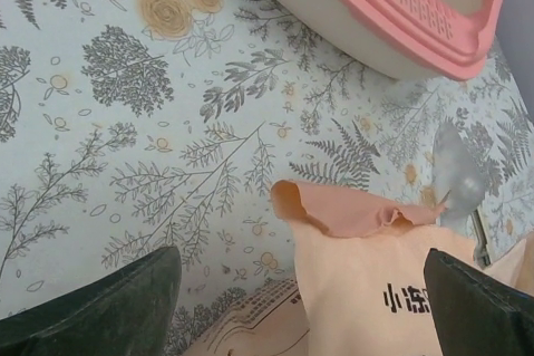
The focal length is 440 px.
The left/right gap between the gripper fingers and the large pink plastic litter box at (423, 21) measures 0.099 metres right.
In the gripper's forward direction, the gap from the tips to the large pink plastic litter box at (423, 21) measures 0.279 metres.
